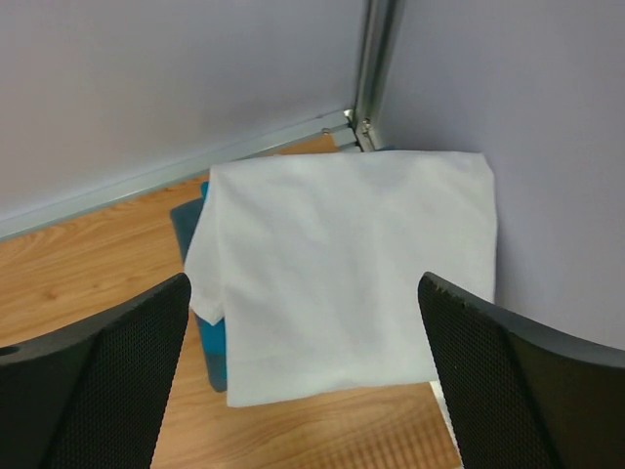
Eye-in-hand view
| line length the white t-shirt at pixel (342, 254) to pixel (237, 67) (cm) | 21.7 |
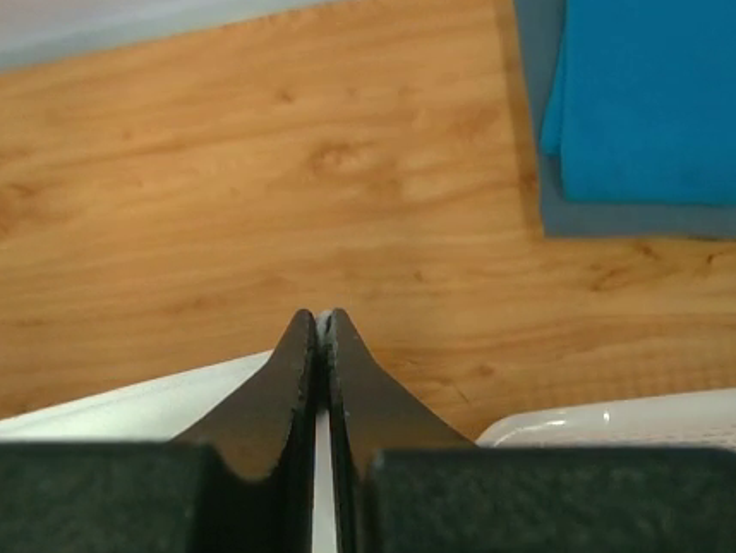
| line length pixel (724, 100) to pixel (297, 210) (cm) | 30.3 |
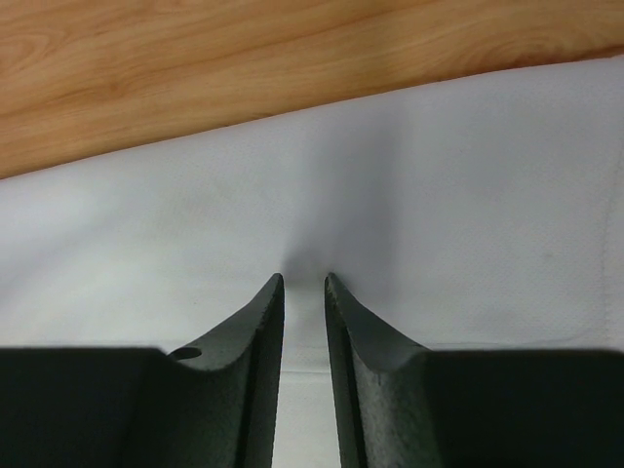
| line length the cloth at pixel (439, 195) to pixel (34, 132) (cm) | 16.5 |
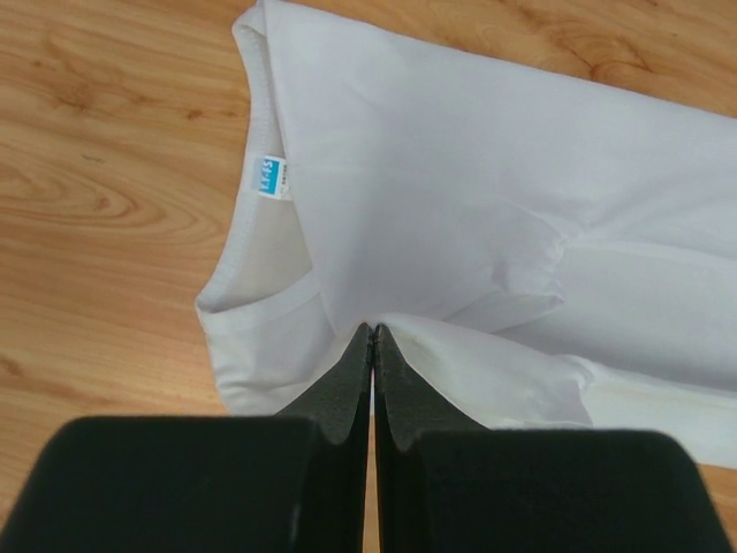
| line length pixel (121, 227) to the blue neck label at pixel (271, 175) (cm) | 9.7 |
